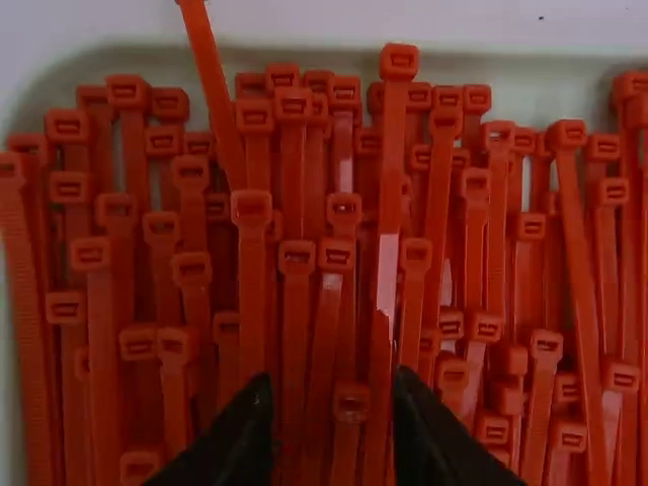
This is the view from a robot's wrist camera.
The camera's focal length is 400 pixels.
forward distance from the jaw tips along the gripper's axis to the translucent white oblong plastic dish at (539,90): 6 cm
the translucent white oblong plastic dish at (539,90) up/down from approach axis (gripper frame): 6 cm up
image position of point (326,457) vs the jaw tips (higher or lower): lower
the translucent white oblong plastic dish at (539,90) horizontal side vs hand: right
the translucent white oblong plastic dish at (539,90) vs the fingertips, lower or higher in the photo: higher
